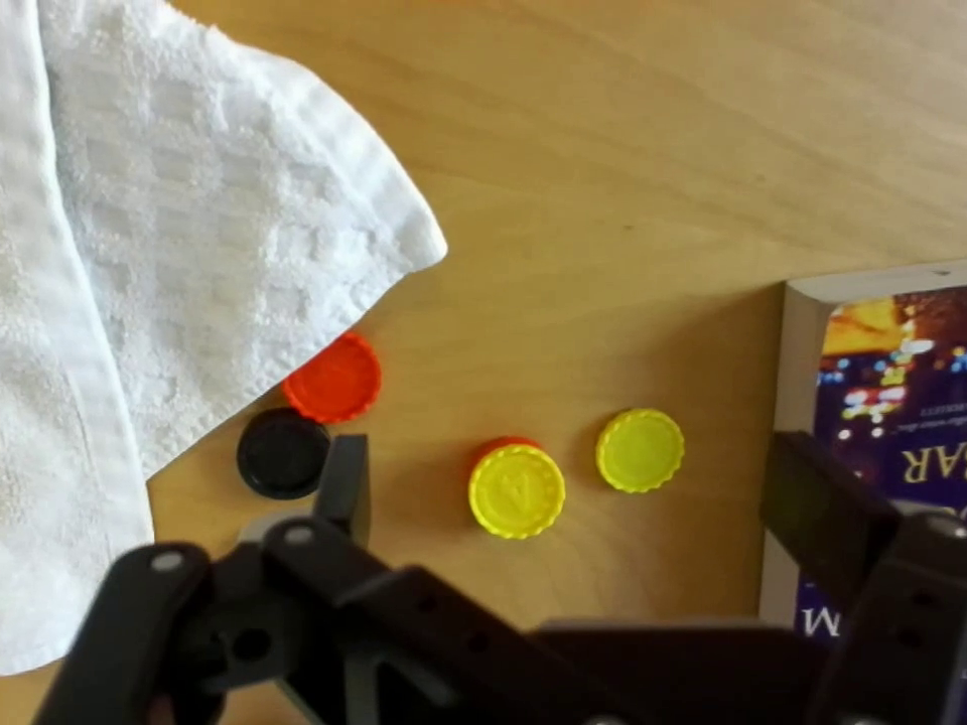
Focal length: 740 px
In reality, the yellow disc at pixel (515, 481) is 32 mm wide.
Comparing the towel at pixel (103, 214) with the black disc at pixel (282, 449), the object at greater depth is the black disc.
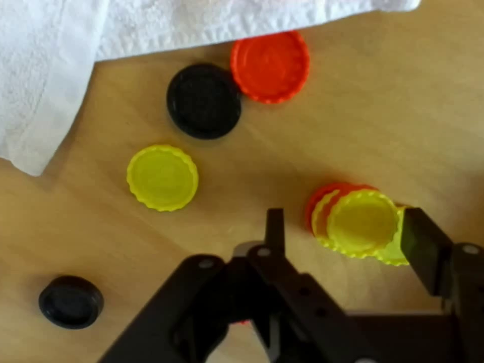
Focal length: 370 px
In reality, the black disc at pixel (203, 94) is 30 mm wide.
